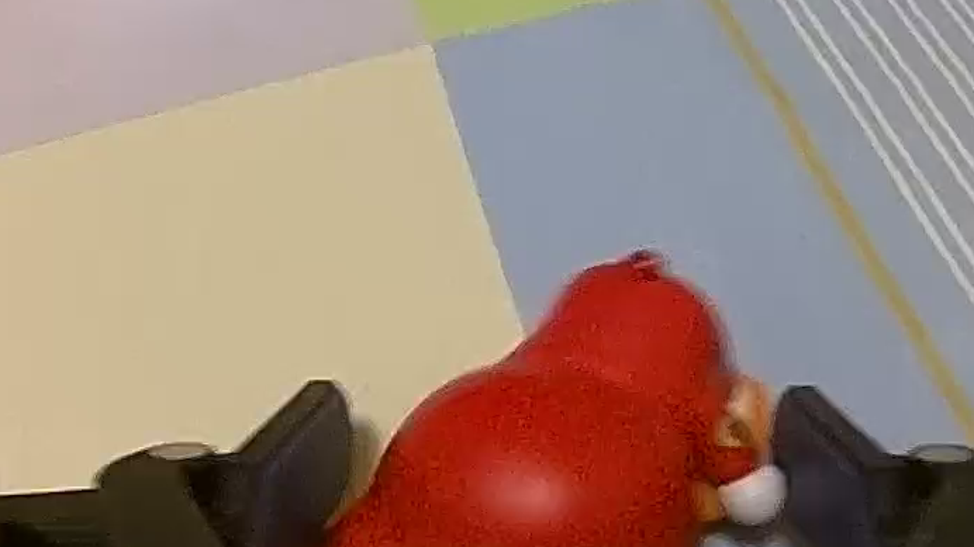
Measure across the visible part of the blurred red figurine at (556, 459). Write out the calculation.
Real size ≈ 4.0 cm
Opposite edges: (427, 399), (705, 529)
Size in the image = √((705 − 427)² + (529 − 399)²) = 307 px
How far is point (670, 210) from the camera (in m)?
0.206
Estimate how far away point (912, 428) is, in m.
0.175
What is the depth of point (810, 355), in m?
0.185
